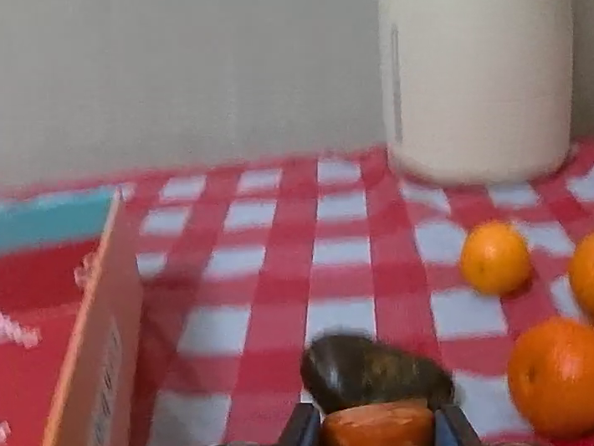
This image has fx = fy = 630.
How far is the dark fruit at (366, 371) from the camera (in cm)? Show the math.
True size ≈ 4.7 cm
Endpoints: (301, 374), (444, 369)
Apparent size = √((444 - 301)² + (374 - 369)²) = 143 px
Distance from the camera = focal length · true size / apparent size = 630 · 4.7 / 143 = 20.7 cm
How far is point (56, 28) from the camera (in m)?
0.45
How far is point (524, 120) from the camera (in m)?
0.38
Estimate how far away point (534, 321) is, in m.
0.26
